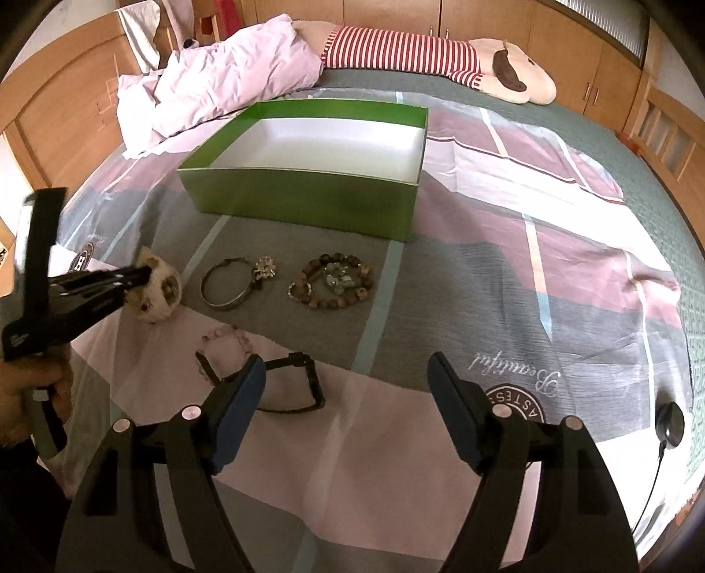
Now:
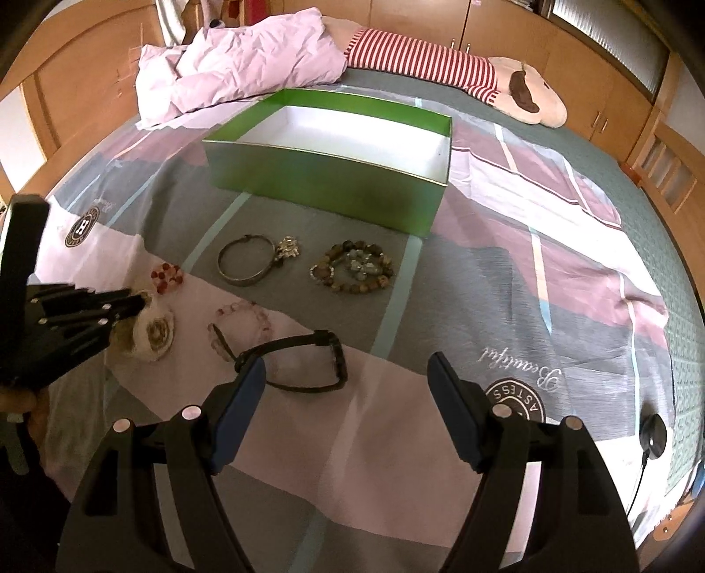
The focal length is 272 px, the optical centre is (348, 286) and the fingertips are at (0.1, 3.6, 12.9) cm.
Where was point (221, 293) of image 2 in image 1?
[206, 319]
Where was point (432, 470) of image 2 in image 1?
[425, 484]
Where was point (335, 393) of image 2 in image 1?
[316, 413]
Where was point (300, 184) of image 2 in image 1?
[277, 201]
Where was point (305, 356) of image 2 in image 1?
[286, 377]
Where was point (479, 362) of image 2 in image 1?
[469, 370]
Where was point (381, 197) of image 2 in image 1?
[357, 204]
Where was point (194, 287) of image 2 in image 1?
[181, 316]
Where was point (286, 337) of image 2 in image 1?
[267, 359]
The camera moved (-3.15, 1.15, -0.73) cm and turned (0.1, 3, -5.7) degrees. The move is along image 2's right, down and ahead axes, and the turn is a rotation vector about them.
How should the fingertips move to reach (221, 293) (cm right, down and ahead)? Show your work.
In image 1: (206, 319)
Lens distortion: too large to triangulate
Estimated depth ≈ 22.7 cm
Right of the camera ≈ -11.5 cm
Down from the camera ≈ 0.6 cm
From the fingertips = (right, down, depth) − fingertips = (-11.5, 0.6, 22.7) − (0.1, 3.6, 12.9) = (-11.6, -3.0, 9.8) cm
Between the fingers? no
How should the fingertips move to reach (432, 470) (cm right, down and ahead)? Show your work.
In image 1: (425, 484)
Lens distortion: too large to triangulate
Estimated depth ≈ 16.0 cm
Right of the camera ≈ 6.2 cm
Down from the camera ≈ 13.6 cm
From the fingertips = (right, down, depth) − fingertips = (6.2, 13.6, 16.0) − (0.1, 3.6, 12.9) = (6.1, 10.0, 3.1) cm
Between the fingers? no
